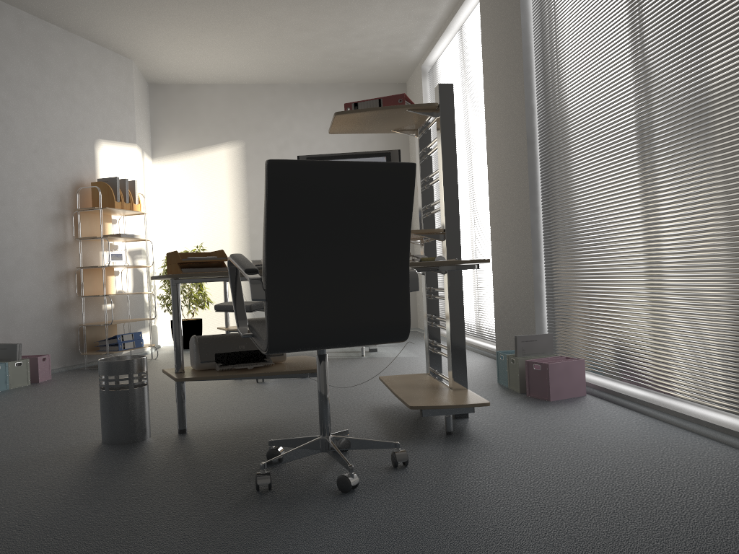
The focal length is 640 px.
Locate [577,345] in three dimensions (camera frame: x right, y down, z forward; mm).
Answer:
(1213, 401, 3728)

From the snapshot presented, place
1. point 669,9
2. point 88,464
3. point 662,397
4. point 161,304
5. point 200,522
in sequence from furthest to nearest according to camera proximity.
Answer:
point 161,304 > point 662,397 > point 669,9 > point 88,464 > point 200,522

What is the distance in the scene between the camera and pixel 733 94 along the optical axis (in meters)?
2.37

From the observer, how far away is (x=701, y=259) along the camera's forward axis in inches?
103

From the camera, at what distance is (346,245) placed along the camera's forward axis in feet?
6.70

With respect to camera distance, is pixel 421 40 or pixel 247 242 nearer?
pixel 421 40

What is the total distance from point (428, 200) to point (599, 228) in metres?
0.92

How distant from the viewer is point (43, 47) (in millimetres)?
5428

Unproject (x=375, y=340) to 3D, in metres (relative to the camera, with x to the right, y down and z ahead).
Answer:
(0.02, 0.21, 2.13)

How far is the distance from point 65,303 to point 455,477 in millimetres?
4492

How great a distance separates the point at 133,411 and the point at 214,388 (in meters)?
1.36

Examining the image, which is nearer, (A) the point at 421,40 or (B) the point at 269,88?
(A) the point at 421,40

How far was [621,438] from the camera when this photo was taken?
251cm

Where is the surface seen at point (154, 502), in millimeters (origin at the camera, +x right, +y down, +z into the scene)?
(-683, 715, 2030)

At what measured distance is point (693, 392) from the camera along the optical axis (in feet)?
8.82

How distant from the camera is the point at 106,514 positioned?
6.36 ft

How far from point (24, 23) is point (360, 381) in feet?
13.3

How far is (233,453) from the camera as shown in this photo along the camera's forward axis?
8.42 ft

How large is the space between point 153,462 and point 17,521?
61cm

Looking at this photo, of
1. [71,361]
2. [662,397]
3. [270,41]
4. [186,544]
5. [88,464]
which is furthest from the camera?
[270,41]

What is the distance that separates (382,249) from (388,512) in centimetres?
81

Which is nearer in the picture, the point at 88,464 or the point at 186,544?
the point at 186,544

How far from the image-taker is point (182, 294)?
6.79 meters
